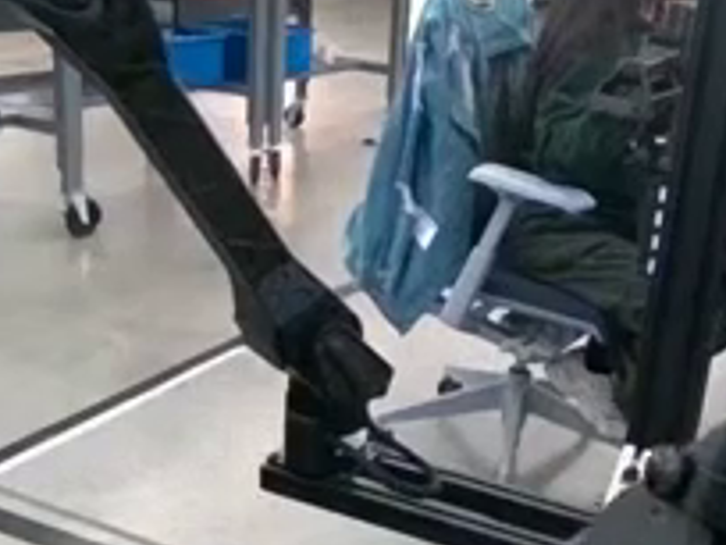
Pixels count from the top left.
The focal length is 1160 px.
Depth comparison of the surface at (26, 265) and the surface at (514, 229): the farther is the surface at (26, 265).
The picture puts the surface at (517, 144) at a depth of 7.1 ft.
In this photo, of the surface at (76, 201) and the surface at (69, 443), the one closer to the camera is the surface at (69, 443).
The depth of the surface at (76, 454) is 8.7 ft.
The surface at (343, 16) sits 21.0 ft from the camera.
